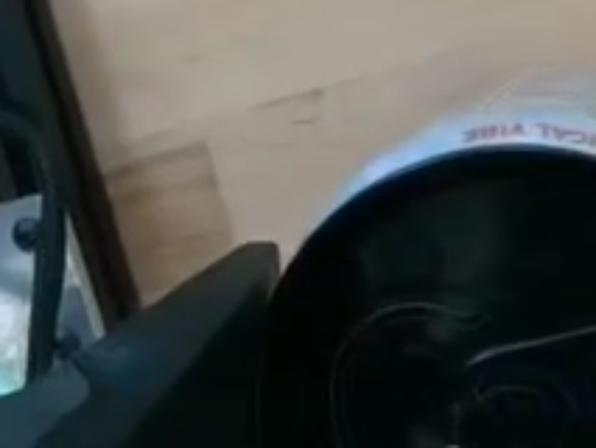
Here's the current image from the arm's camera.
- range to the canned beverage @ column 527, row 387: 3 inches.
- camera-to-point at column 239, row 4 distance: 10 inches.
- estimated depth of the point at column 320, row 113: 10 inches.
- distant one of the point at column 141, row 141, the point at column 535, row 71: The point at column 141, row 141.
